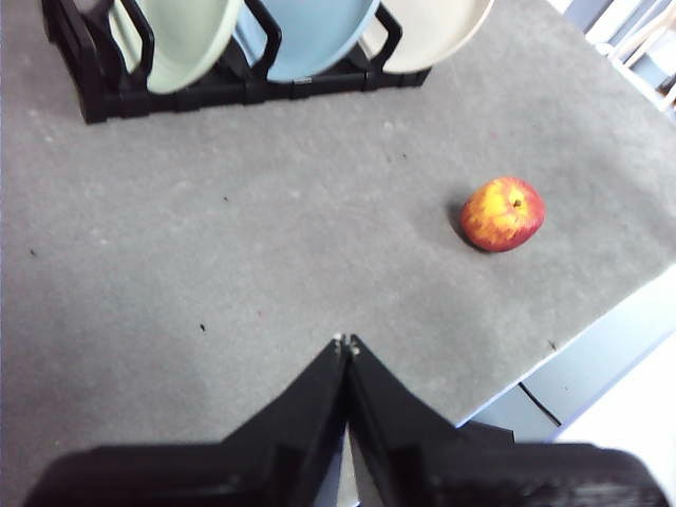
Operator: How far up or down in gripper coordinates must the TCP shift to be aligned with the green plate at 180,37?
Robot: It's 10.2 cm up.
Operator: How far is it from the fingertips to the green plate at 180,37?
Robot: Around 38.8 cm to the green plate at 180,37.
